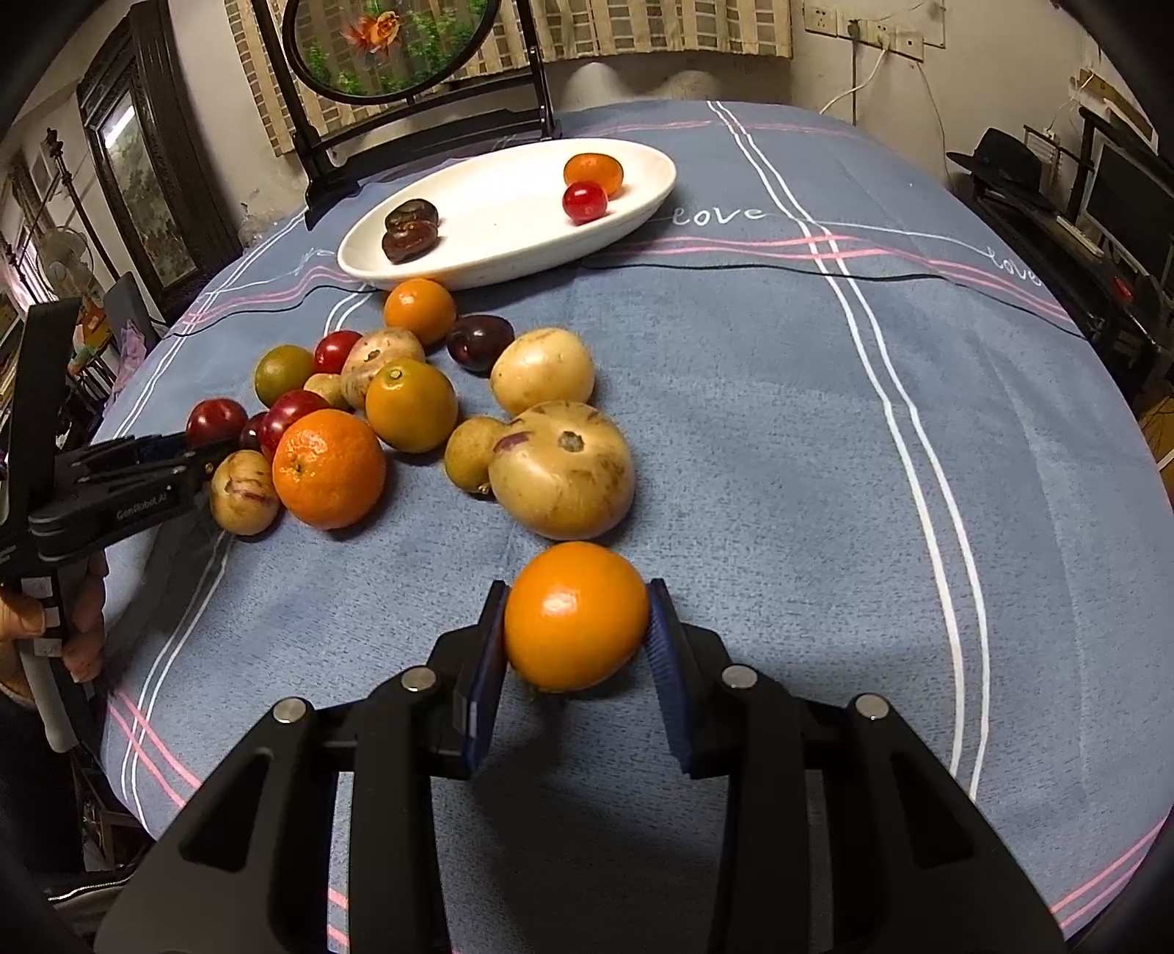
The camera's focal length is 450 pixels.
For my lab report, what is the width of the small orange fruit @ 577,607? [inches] Looks like 1.3 inches.
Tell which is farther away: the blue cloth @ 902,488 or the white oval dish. The white oval dish sits farther back.
